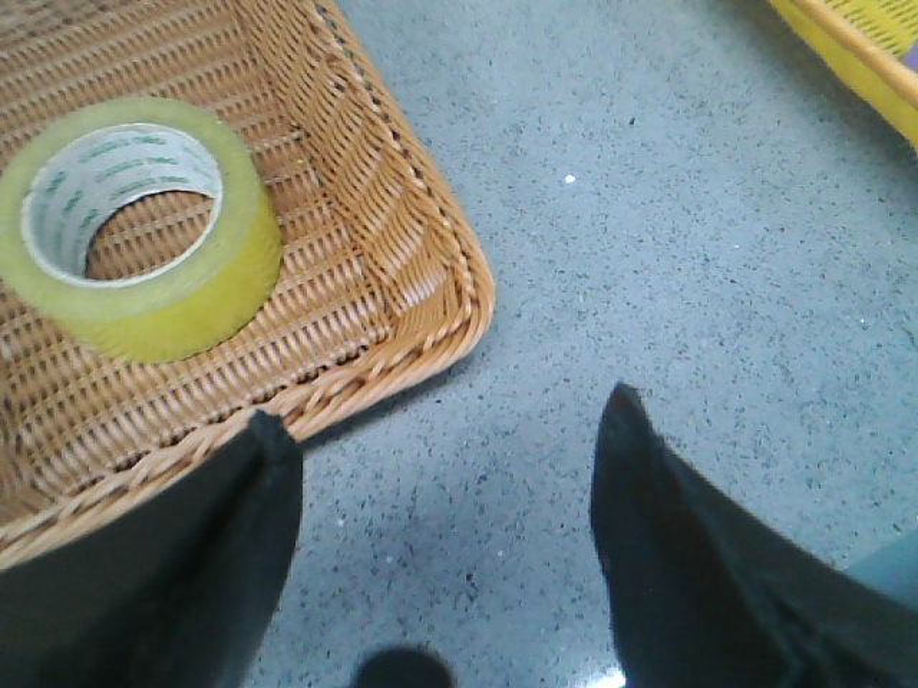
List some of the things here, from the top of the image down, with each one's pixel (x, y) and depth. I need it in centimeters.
- clear yellow tape roll: [93, 161]; 31.8 cm
- brown wicker basket: [385, 283]; 33.6 cm

